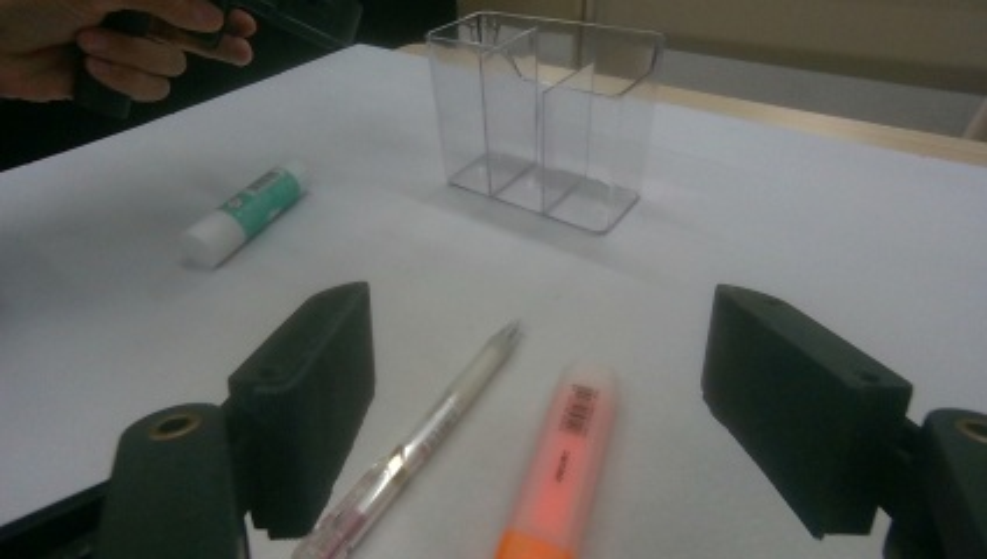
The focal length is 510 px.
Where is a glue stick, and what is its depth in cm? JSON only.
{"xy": [231, 227], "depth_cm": 30.5}
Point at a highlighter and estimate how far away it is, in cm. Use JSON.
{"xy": [543, 534], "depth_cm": 16.4}
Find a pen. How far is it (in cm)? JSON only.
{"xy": [338, 534], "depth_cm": 18.1}
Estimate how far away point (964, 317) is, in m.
0.244
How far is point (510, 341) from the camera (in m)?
0.245
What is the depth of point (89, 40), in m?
0.268
